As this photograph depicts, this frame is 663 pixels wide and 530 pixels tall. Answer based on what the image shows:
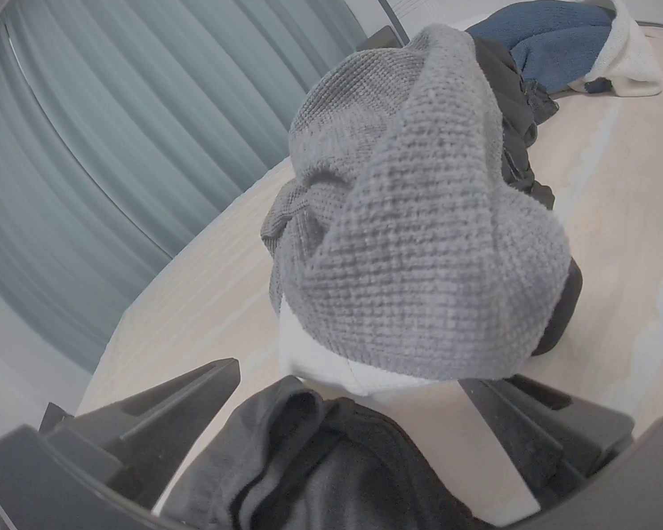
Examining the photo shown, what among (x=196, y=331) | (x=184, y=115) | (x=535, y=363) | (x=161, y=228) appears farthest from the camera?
(x=161, y=228)

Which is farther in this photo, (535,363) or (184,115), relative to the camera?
(184,115)

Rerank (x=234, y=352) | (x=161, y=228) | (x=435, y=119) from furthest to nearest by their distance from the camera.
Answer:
(x=161, y=228)
(x=234, y=352)
(x=435, y=119)

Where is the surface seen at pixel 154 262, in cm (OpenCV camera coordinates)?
(-107.9, 0.4, 120.7)

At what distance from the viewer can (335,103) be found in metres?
0.106

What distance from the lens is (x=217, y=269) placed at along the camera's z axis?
1.251 ft

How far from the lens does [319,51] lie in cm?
95.8

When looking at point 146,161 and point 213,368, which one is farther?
point 146,161

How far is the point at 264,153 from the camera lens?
3.702ft

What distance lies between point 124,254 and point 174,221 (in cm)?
42.6

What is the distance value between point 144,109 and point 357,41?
124.9 centimetres

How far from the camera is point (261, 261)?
28.3 centimetres

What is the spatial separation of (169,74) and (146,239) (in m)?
0.908

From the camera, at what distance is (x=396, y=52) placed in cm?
8.4

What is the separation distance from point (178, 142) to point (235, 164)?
32.9 centimetres

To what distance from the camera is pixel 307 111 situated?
0.122 m

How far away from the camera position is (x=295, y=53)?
92.7 centimetres

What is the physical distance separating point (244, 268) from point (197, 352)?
123 mm

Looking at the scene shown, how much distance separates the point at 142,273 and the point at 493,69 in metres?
1.719

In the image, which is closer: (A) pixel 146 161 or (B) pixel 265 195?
(B) pixel 265 195

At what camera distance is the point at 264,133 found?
107.9 centimetres

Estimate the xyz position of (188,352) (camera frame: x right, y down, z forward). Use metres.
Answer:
(-0.169, 0.106, 0.241)

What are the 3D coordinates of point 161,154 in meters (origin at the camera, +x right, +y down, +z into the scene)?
(-0.896, -0.555, 0.962)
